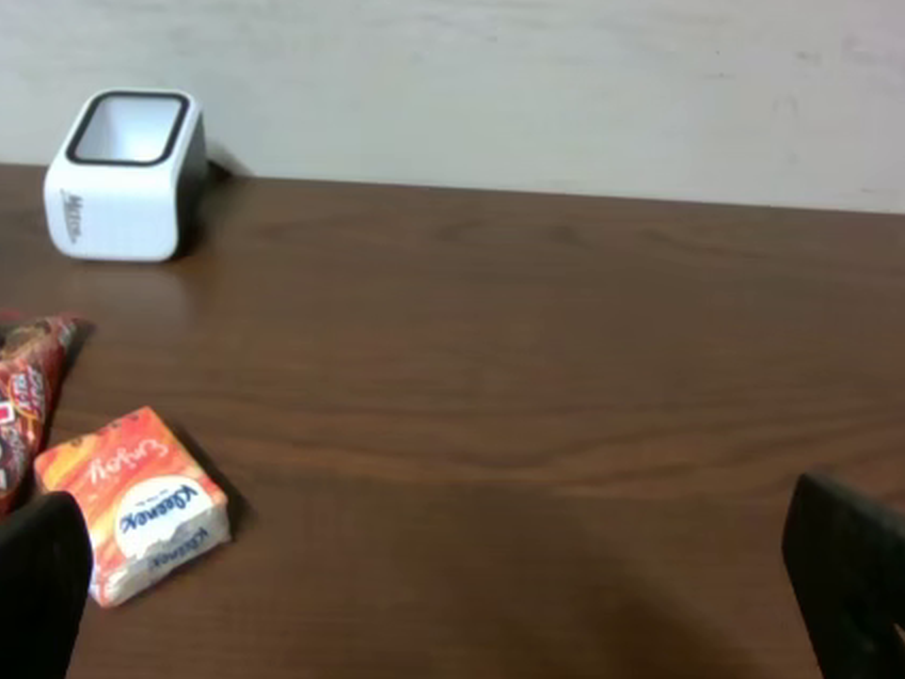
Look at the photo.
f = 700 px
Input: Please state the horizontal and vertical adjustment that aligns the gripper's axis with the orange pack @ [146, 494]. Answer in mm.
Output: 107 to the left, then 108 down
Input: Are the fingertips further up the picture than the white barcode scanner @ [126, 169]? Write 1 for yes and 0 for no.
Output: 0
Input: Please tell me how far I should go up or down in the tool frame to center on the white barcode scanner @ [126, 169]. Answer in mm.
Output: 42 down
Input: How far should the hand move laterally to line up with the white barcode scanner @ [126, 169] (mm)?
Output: 198 to the left
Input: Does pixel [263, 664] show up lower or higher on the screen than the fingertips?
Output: lower
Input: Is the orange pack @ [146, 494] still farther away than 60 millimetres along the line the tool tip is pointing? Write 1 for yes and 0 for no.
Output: 1
